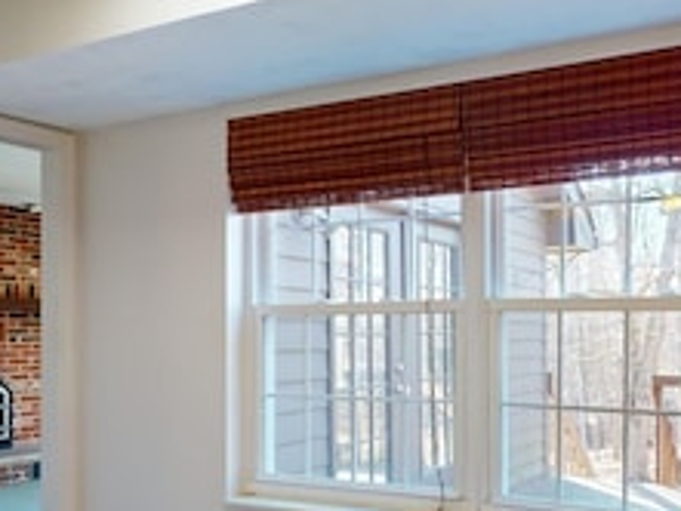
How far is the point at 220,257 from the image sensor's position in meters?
2.86

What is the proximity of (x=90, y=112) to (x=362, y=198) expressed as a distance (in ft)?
3.60

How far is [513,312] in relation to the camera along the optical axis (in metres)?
2.25

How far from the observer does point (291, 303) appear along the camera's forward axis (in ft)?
9.34

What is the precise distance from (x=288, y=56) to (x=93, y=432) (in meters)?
1.71

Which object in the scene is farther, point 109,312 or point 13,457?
point 13,457

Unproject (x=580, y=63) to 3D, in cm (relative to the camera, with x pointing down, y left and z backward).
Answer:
(-53, -67, -206)

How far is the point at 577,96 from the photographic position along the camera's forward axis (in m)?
2.05

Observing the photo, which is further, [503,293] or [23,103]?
[23,103]

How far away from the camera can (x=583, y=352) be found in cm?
213

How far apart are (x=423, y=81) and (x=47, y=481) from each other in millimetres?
2135

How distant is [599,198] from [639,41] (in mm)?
439

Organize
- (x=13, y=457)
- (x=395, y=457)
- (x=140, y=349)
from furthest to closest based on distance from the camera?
(x=13, y=457) > (x=140, y=349) > (x=395, y=457)

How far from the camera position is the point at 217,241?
287 cm

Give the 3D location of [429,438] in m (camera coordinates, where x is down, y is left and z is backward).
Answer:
(0.60, -0.30, -2.43)

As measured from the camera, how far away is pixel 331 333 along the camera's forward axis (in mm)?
2763

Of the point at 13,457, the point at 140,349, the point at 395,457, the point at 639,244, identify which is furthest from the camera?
the point at 13,457

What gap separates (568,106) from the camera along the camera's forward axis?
207 centimetres

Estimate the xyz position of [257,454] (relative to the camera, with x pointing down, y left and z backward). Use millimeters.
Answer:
(728, 271, -2827)

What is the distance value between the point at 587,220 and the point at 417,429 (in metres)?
0.88

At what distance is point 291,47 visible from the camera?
226 cm

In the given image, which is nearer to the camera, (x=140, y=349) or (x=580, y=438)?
(x=580, y=438)

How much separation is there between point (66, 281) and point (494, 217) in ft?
5.79
